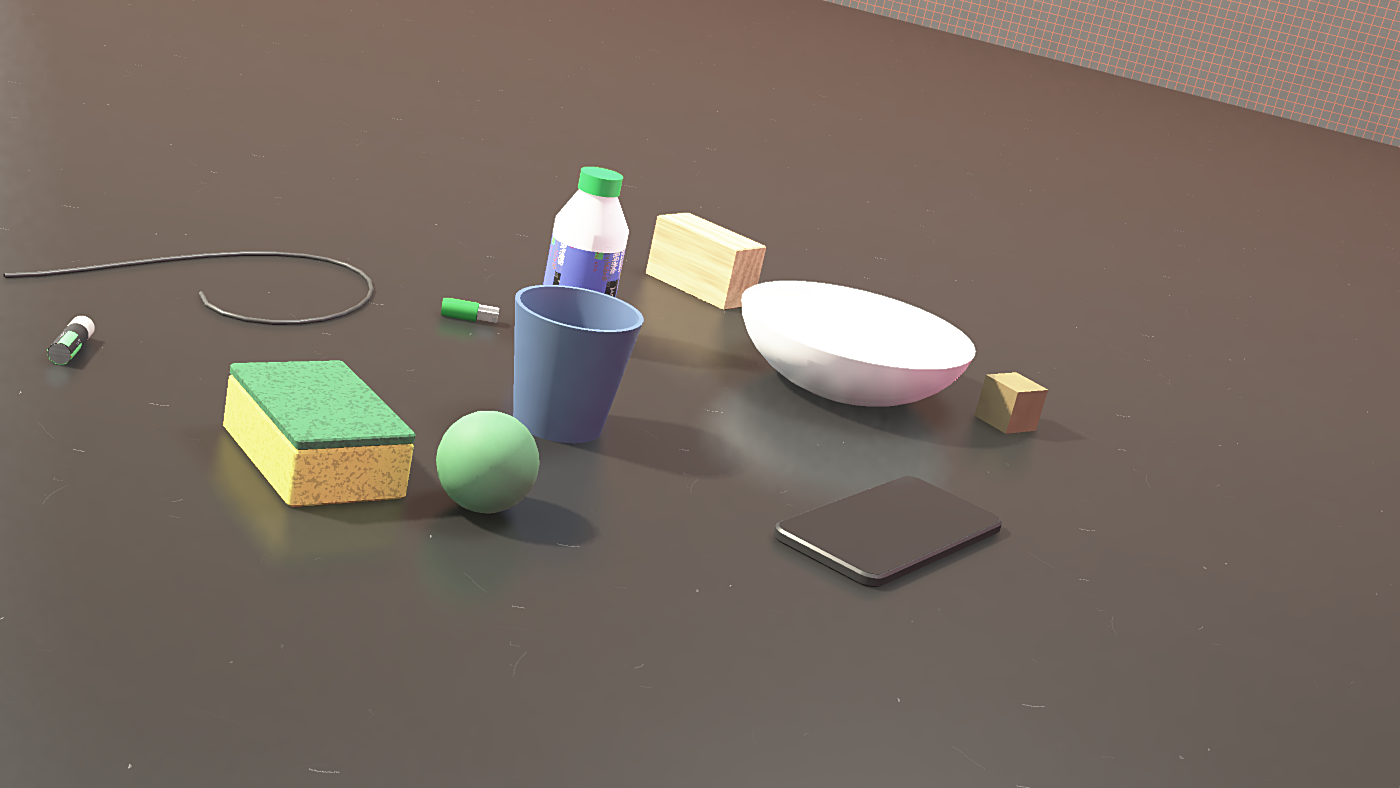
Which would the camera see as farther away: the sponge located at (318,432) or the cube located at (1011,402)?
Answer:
the cube
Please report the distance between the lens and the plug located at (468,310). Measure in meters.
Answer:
1.24 m
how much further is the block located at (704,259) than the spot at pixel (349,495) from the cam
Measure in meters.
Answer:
0.47 m
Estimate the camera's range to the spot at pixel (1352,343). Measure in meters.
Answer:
1.73 m
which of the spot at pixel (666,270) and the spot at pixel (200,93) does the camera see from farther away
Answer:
the spot at pixel (200,93)
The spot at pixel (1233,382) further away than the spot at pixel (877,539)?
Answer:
yes
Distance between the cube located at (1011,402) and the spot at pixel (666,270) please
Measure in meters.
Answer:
0.33 m
